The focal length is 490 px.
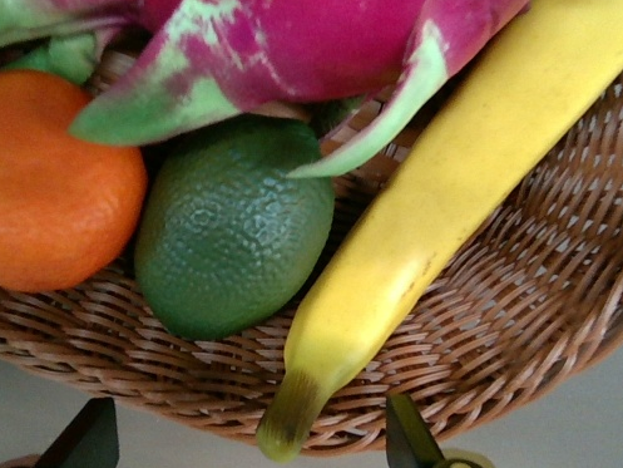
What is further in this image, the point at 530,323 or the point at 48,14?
the point at 530,323

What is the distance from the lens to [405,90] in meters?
0.11

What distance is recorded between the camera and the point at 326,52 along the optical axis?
0.11 meters

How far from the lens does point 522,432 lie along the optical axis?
0.850 feet

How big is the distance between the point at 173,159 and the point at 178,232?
0.02 meters

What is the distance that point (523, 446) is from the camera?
261 millimetres

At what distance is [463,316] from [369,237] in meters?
0.06

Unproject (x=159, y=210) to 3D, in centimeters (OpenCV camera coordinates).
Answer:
(-4.9, -0.8, 15.3)

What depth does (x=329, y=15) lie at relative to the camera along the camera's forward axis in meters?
0.10

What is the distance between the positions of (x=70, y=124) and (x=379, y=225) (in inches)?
3.96

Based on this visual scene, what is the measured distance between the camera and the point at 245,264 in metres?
0.15

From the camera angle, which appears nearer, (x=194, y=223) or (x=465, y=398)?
(x=194, y=223)

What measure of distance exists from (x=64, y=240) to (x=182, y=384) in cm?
7.5

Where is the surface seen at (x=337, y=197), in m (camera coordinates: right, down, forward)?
(0.010, -0.015, 0.198)

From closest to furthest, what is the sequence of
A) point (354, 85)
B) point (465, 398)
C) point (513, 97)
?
1. point (354, 85)
2. point (513, 97)
3. point (465, 398)

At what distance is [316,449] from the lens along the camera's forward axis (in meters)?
0.18

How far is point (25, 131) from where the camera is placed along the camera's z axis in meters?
0.13

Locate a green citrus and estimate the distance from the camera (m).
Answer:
[232,222], 0.148 m
